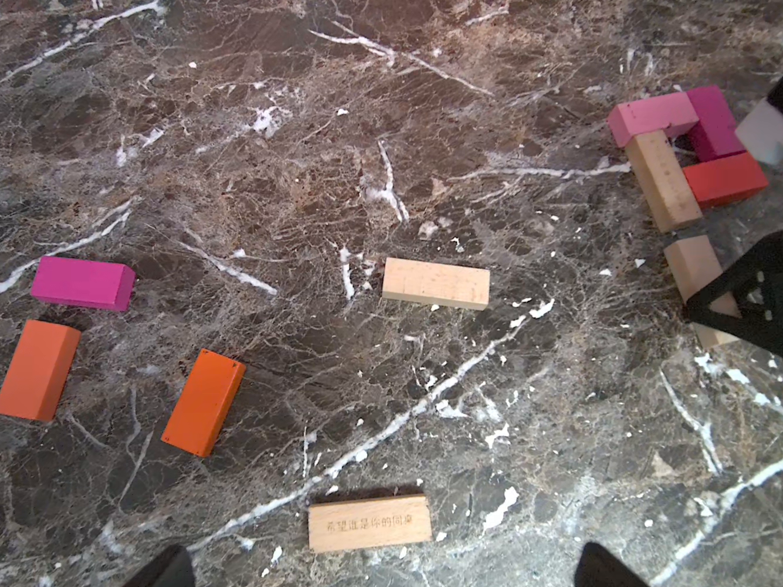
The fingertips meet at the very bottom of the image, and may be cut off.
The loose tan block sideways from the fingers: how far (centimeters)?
Left by 0.7 cm.

